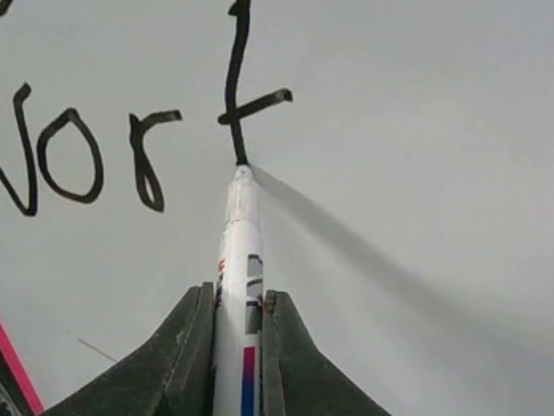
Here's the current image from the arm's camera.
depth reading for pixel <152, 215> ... 20.5cm
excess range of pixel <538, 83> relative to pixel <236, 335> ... 2.9cm
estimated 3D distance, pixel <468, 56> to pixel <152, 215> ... 10.0cm
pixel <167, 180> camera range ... 19.6cm
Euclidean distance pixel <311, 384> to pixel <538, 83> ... 10.0cm
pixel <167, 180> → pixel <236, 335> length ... 7.8cm
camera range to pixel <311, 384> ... 9.2cm
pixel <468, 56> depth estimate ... 15.8cm
